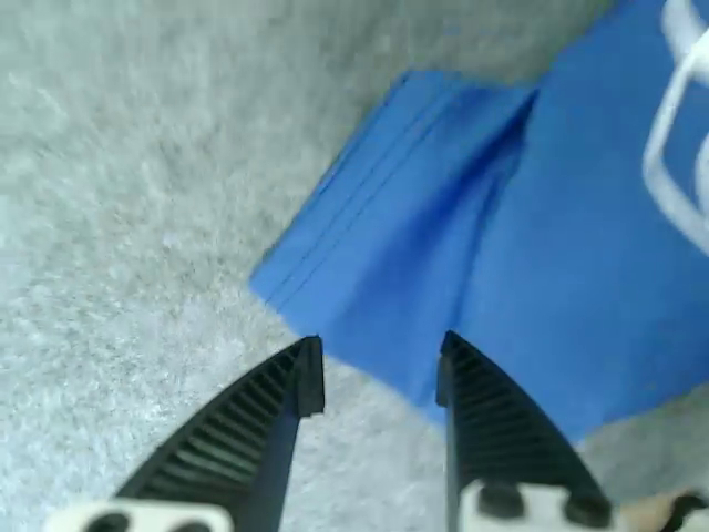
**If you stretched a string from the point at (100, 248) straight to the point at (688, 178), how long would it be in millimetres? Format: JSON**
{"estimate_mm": 222}

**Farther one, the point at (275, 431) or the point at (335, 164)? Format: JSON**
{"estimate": "point at (335, 164)"}

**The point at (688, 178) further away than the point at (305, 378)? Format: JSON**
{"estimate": true}

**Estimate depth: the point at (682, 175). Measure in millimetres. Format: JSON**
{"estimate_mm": 181}

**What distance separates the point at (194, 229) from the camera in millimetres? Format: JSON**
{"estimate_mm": 193}

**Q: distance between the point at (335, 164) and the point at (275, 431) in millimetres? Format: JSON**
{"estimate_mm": 109}

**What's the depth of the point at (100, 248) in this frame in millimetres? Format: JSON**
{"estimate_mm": 196}

